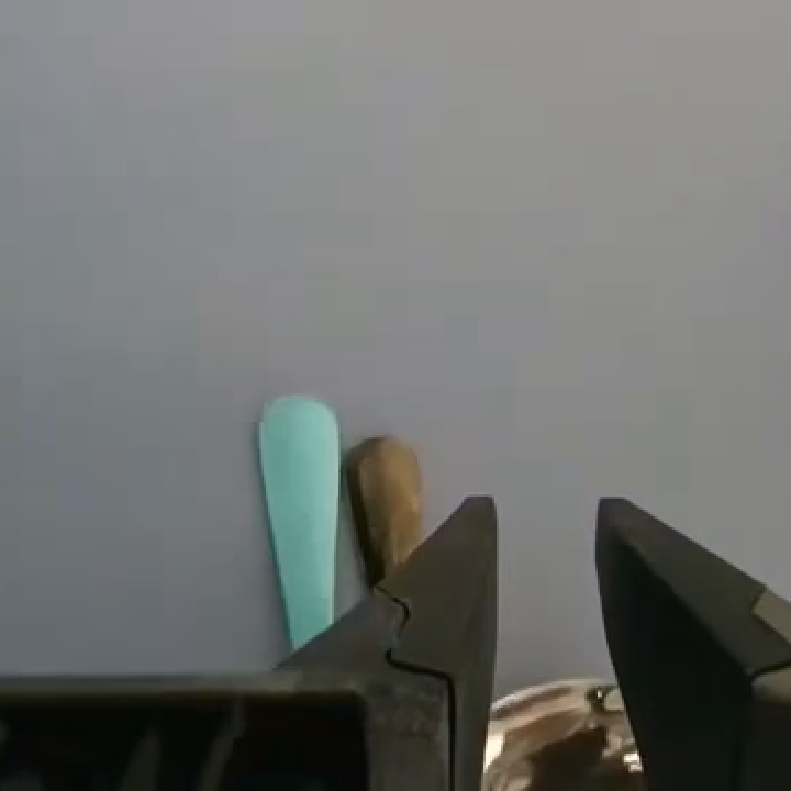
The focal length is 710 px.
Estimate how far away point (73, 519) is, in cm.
14.4
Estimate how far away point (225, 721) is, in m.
0.04
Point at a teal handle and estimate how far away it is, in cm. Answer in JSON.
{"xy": [299, 447], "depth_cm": 16.1}
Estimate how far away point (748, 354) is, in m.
0.21
